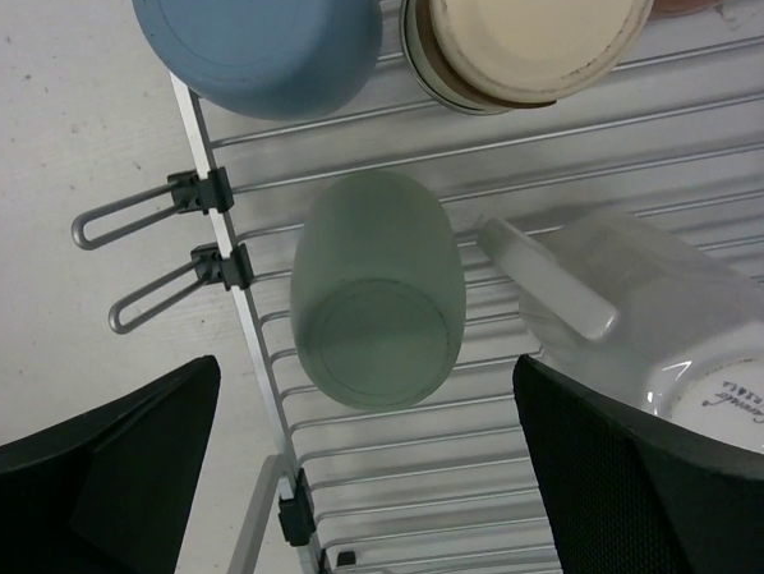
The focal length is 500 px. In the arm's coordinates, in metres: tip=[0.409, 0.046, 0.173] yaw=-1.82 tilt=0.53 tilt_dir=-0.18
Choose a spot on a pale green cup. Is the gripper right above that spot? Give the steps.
Pale green cup: at (376, 299)
Spot straight below the gripper: (361, 328)
Error right in the picture ≈ 0.005 m
Error up in the picture ≈ 0.009 m
Picture right, in the arm's axes = (cos(yaw), sin(yaw)) = (cos(-1.82), sin(-1.82)) = (-0.247, -0.969)
Picture up, in the arm's axes = (-sin(yaw), cos(yaw)) = (0.969, -0.247)
Move = error right * picture right + error up * picture up = 0.005 * (-0.247, -0.969) + 0.009 * (0.969, -0.247) = (0.007, -0.007) m
Target = tip + move = (0.409, 0.046) + (0.007, -0.007) = (0.416, 0.039) m
Length of the move = sqrt(0.007^2 + (-0.007)^2) = 0.010 m
Lined up (within 0.02 m)? 0.010 < 0.02, so yes
